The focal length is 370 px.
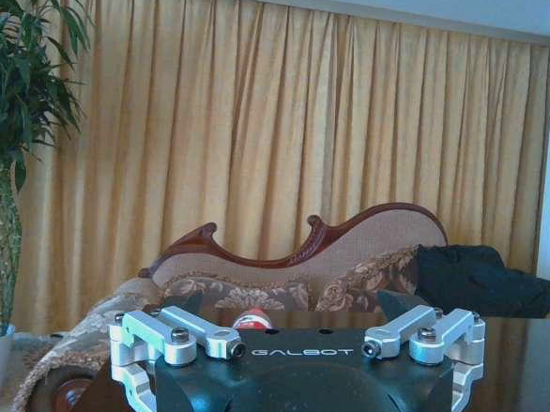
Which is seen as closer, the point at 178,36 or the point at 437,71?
the point at 178,36

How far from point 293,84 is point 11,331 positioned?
84.15 inches

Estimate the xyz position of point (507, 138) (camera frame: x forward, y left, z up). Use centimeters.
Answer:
(278.7, -174.9, 50.9)

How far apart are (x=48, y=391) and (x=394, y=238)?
5.443 feet

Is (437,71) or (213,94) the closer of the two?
(213,94)

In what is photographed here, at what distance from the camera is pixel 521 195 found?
9.195ft

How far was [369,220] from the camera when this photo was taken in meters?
2.060

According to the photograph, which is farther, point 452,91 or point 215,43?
point 452,91

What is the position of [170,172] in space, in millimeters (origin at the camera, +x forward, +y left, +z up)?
(2414, 683, 221)

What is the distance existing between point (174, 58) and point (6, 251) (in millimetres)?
1481

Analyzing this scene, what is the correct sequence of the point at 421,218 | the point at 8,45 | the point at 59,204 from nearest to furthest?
the point at 8,45, the point at 421,218, the point at 59,204

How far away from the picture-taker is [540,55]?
279.9 cm

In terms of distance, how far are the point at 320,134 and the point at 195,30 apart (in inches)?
41.72

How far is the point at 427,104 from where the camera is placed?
8.798ft

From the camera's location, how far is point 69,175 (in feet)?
7.578

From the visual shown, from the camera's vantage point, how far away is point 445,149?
8.916 feet

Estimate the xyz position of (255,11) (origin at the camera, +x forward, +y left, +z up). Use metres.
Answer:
(2.462, 0.128, 1.291)

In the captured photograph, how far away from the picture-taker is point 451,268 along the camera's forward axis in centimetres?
149.3

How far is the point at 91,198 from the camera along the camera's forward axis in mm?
2326

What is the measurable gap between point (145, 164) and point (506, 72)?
2.705 metres

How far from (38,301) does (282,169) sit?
176.3cm

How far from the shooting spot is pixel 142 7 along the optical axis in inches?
92.25

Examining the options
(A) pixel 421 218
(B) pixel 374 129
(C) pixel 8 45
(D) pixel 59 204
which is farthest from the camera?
(B) pixel 374 129
